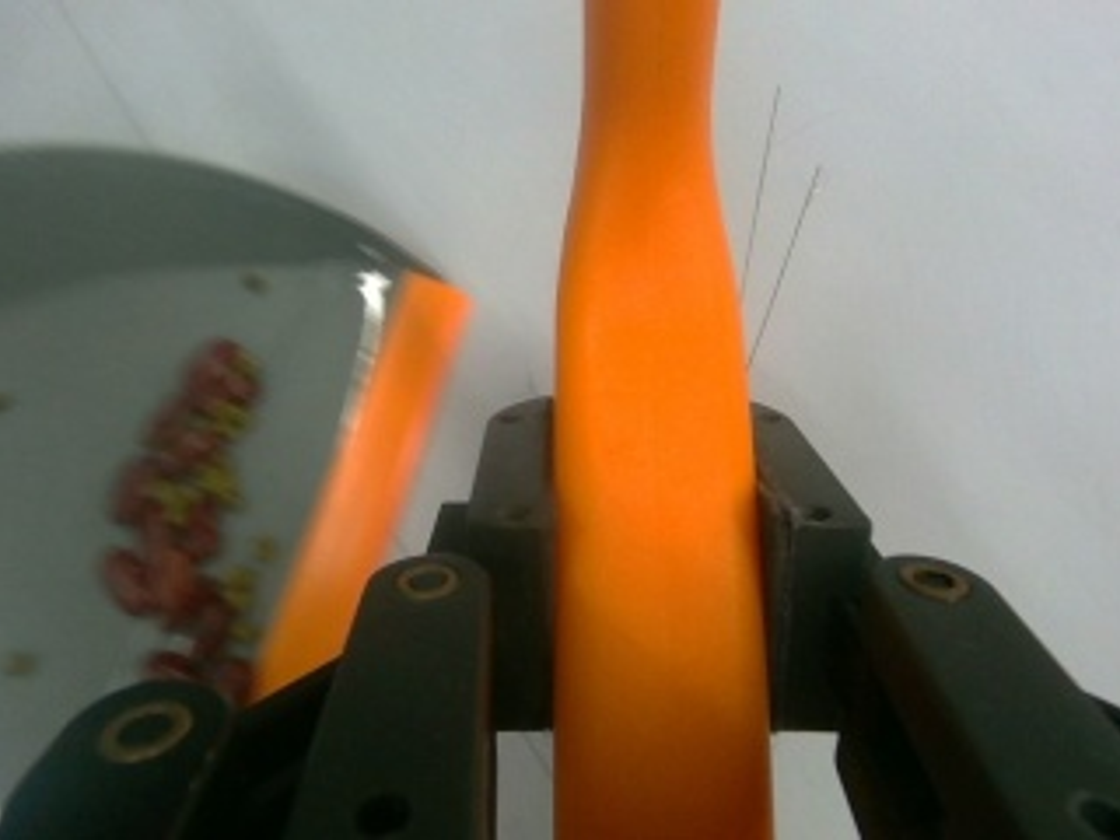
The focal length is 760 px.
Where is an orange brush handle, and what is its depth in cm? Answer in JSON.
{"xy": [663, 666], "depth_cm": 7.7}
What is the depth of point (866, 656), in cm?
7.2
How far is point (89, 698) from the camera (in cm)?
16.1
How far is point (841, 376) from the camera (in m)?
0.192
